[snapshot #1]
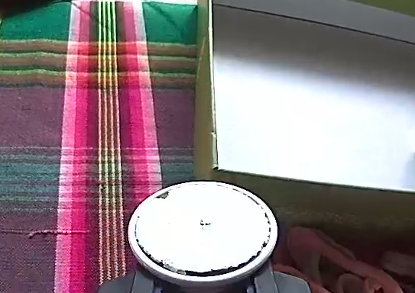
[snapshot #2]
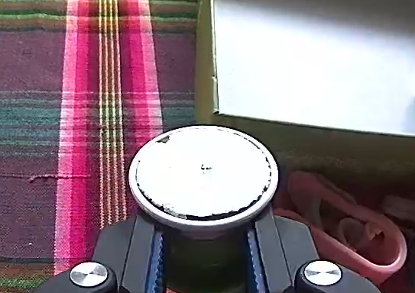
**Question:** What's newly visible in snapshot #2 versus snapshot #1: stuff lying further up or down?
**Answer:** down

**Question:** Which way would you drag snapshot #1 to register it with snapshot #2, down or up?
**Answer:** up

